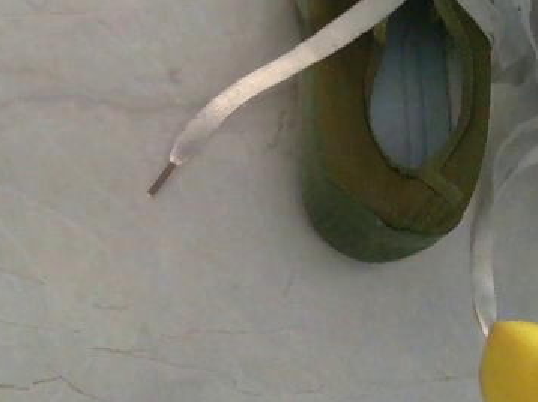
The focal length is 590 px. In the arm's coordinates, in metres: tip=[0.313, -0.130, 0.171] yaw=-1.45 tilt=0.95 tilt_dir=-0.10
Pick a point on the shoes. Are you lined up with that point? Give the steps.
Shoes: at (343, 147)
Going straight down, the gripper lands at: (109, 397)
Gap right in the image ≈ 0.084 m
Gap up in the image ≈ 0.095 m
Image right, in the arm's axes = (cos(yaw), sin(yaw)) = (cos(-1.45), sin(-1.45)) = (0.121, -0.993)
Image up, in the arm's axes = (-sin(yaw), cos(yaw)) = (0.993, 0.121)
Move = gap right × image right + gap up × image up = 0.084 × (0.121, -0.993) + 0.095 × (0.993, 0.121) = (0.104, -0.072) m
Goal = tip + move = (0.313, -0.130) + (0.104, -0.072) = (0.417, -0.202) m
Distance to move = √(0.104² + (-0.072)²) = 0.126 m
Lined up (within 0.02 m)? 0.126 ≥ 0.02, so no
